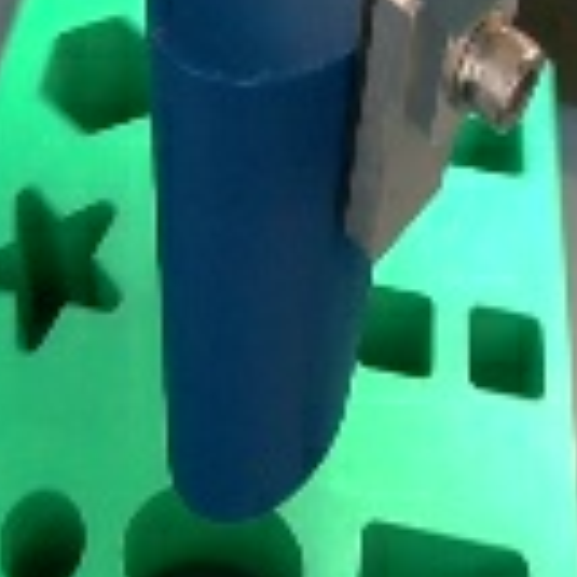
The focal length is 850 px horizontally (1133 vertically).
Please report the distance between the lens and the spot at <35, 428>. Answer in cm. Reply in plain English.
The z-distance from the camera to the spot at <35, 428> is 27.7 cm.
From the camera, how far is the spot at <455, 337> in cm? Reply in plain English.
Measured from the camera, the spot at <455, 337> is 30.6 cm away.
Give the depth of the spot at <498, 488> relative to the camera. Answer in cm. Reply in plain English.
In camera coordinates, the spot at <498, 488> has a depth of 28.1 cm.
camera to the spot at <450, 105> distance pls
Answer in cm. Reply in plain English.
From the lens, the spot at <450, 105> is about 11.5 cm away.
